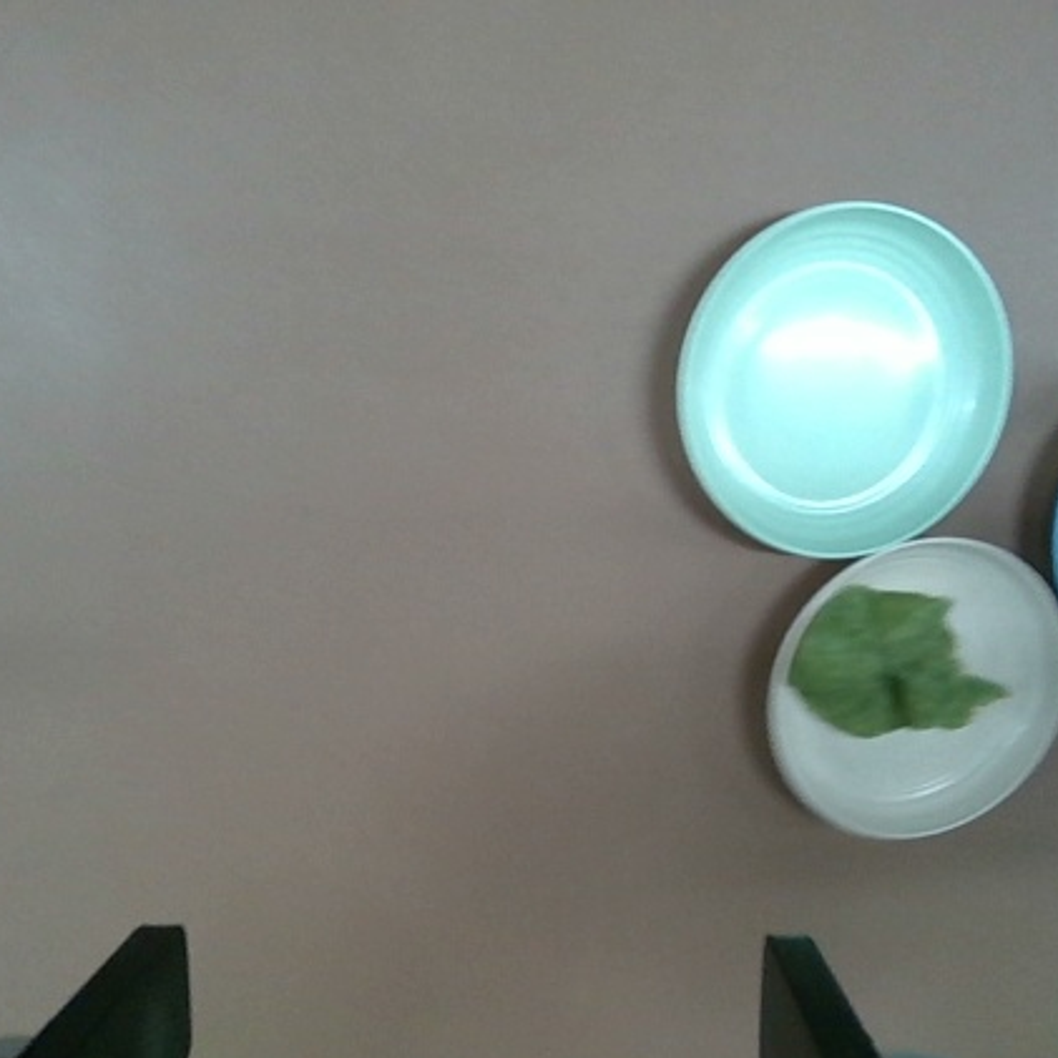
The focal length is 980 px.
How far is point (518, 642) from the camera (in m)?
0.586
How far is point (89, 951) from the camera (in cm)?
59.4
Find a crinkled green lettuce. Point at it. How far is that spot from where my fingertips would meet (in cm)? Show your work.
Where the fingertips would meet: pixel (477, 982), depth: about 16.4 cm
Crinkled green lettuce: pixel (878, 667), depth: about 59.7 cm
Ahead = object depth - fingertip depth = 59.7 - 16.4 = 43.3 cm
Right of the fingertips: about 21.9 cm
Down from the fingertips: about -3.0 cm
Straight-line distance = sqrt(ahead^2 + right^2 + down^2) = sqrt(43.3^2 + 21.9^2 + (-3.0)^2) = 48.6 cm
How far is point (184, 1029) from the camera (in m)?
0.149
